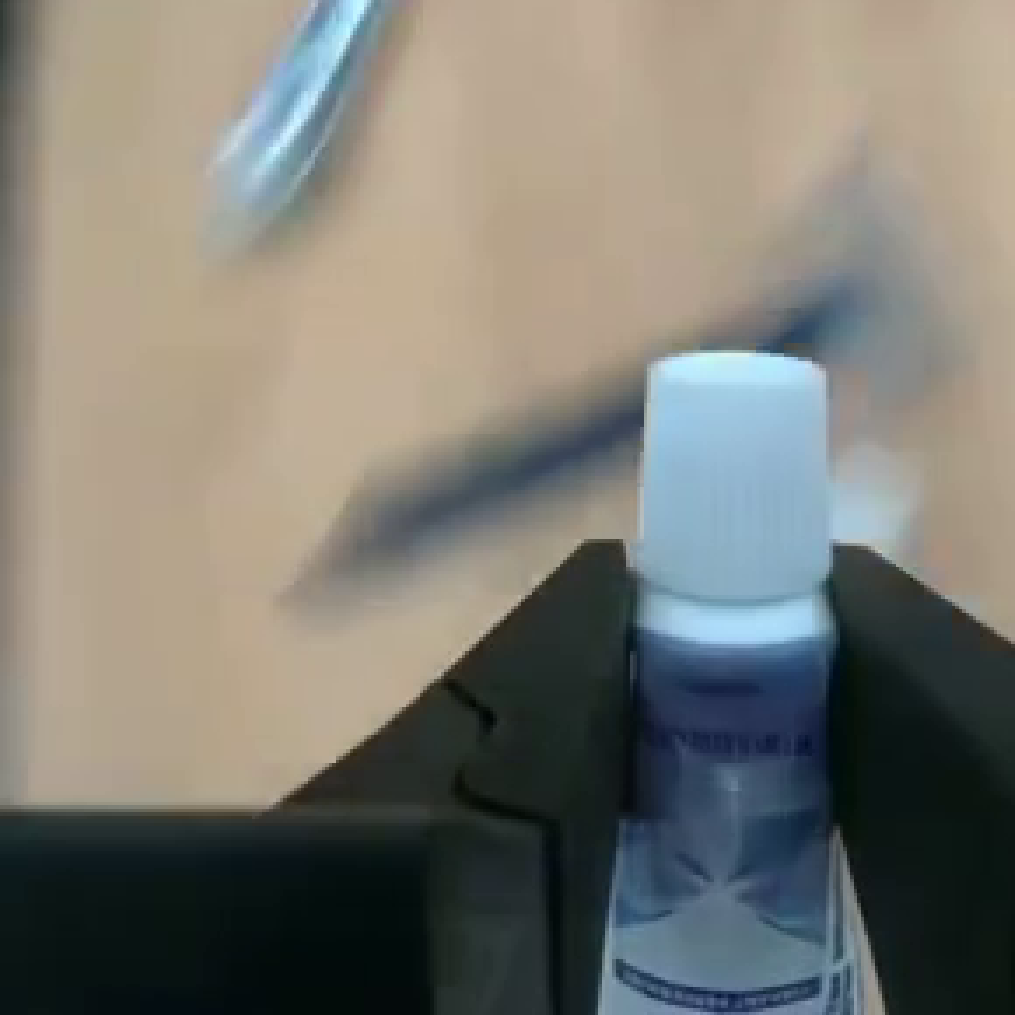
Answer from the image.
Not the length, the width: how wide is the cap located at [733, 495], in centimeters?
roughly 1.6 cm

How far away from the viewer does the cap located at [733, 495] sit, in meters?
The cap located at [733, 495] sits about 0.095 m away.

